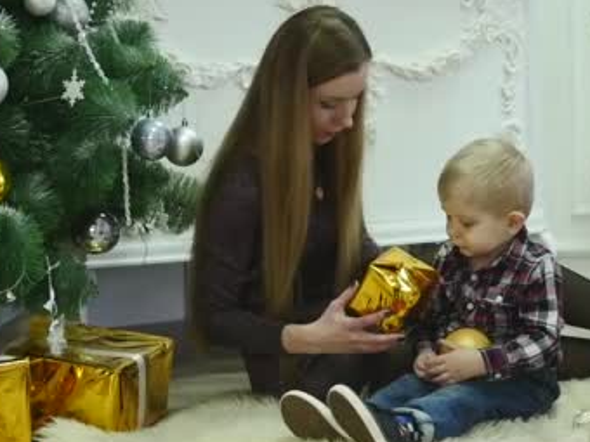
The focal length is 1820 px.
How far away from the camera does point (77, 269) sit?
9.97 feet

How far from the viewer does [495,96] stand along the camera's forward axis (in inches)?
160

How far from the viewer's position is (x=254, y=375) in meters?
3.24

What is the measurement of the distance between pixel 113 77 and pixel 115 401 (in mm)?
574

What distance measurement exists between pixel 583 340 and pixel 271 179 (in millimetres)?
685

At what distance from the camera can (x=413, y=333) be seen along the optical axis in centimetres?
311

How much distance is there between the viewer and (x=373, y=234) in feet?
12.8

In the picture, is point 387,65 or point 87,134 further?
point 387,65

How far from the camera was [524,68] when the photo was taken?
4.09 m

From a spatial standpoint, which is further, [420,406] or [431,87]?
[431,87]

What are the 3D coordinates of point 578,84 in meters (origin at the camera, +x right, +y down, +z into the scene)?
(0.71, -0.34, 4.55)

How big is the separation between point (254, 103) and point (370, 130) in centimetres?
78

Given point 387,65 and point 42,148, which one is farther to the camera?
point 387,65

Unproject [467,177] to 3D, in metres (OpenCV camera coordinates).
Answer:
(0.28, -0.07, 2.93)

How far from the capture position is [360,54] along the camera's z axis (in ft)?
10.0

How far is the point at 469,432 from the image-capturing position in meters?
2.89

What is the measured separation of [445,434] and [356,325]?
8.7 inches

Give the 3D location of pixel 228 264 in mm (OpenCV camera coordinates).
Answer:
(-114, 74, 3090)

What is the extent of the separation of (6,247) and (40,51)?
1.18ft

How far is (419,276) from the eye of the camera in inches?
115

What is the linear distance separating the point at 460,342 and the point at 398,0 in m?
1.15
